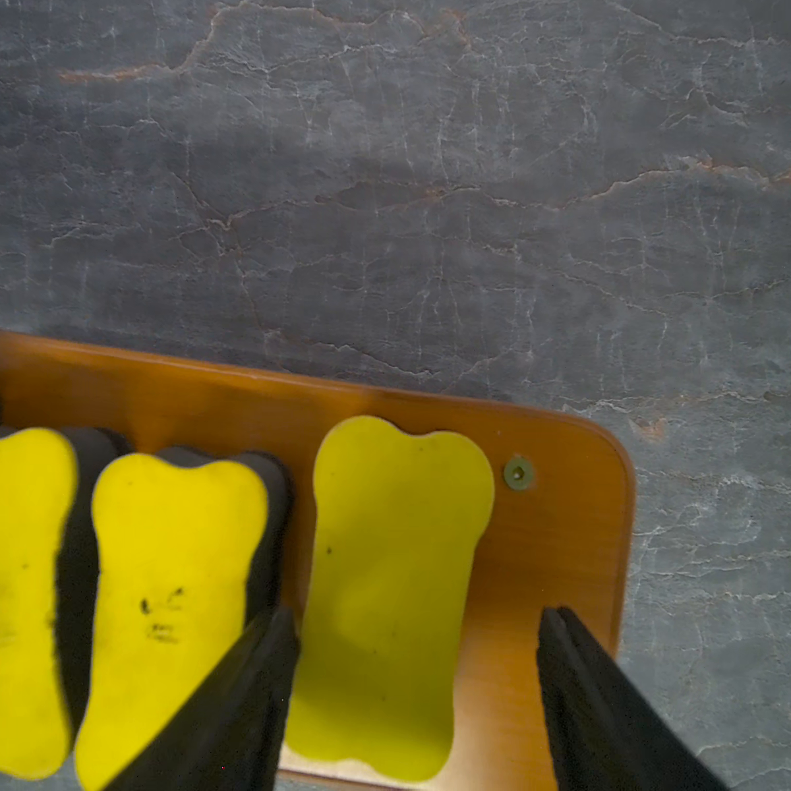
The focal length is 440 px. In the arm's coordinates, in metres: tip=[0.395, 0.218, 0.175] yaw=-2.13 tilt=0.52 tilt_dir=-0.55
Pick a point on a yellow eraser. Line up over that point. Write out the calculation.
Yellow eraser: pixel (393, 534)
Where the gripper would land: (414, 638)
Offset right in the image ≈ -0.005 m
Offset up in the image ≈ 0.021 m
Image right, in the arm's axes = (cos(yaw), sin(yaw)) = (cos(-2.13), sin(-2.13)) = (-0.531, -0.848)
Image up, in the arm's axes = (-sin(yaw), cos(yaw)) = (0.848, -0.531)
Move = offset right × image right + offset up × image up = -0.005 × (-0.531, -0.848) + 0.021 × (0.848, -0.531) = (0.020, -0.007) m
Target = tip + move = (0.395, 0.218) + (0.020, -0.007) = (0.415, 0.211) m
Length of the move = √(0.020² + (-0.007)²) = 0.021 m
Lined up already (within 0.02 m)? 0.021 ≥ 0.02, so no
